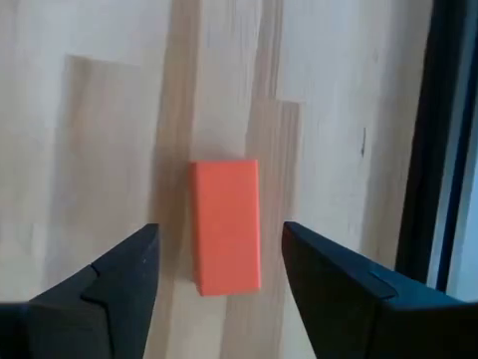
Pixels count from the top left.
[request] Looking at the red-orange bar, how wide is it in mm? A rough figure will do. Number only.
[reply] 29
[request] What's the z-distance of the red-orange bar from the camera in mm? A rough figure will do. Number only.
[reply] 143
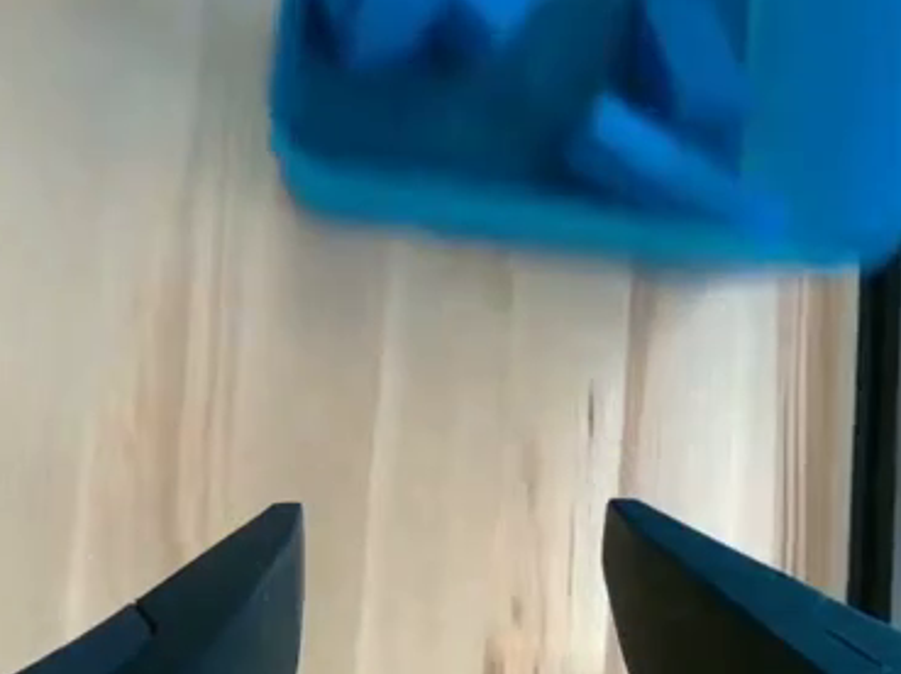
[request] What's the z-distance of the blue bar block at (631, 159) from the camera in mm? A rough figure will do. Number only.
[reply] 261
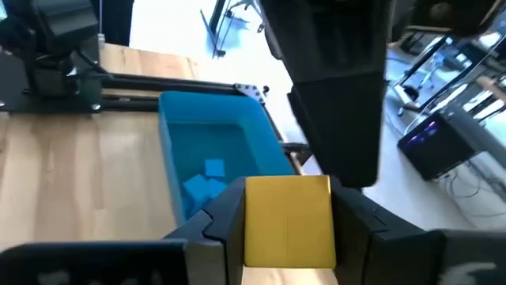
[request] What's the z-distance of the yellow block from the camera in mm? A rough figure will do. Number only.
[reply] 84
